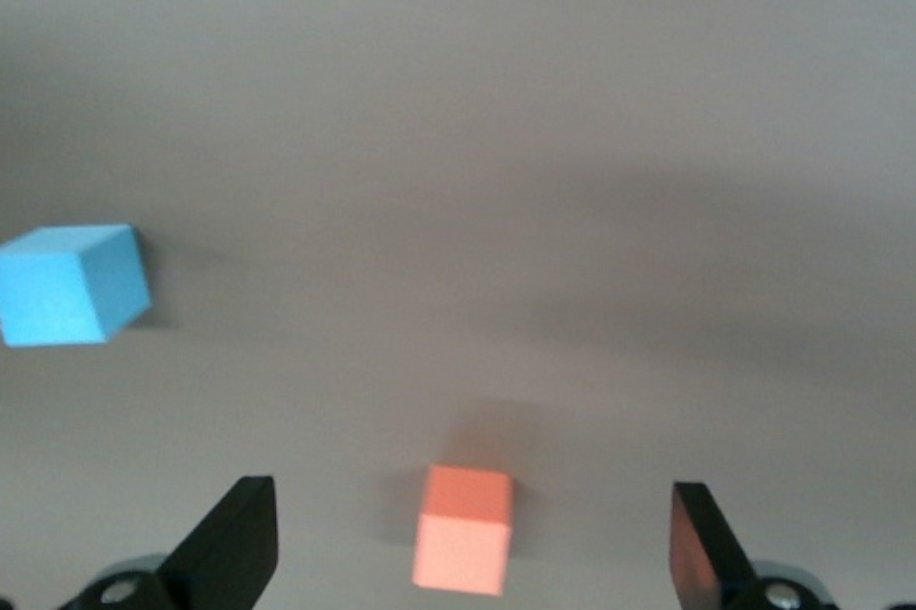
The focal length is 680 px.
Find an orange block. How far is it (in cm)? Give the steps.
Pixel: (463, 537)
Edge pixels: (420, 524), (510, 535)
Apparent span = √((510 - 420)² + (535 - 524)²) = 91 px
True span ≈ 6.3 cm
Depth = focal length · true span / apparent span = 680 · 6.3 / 91 = 47.1 cm
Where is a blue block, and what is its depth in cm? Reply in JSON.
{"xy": [65, 285], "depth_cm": 41.0}
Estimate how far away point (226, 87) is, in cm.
42.7
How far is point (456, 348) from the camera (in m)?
0.488
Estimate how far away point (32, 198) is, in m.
0.450
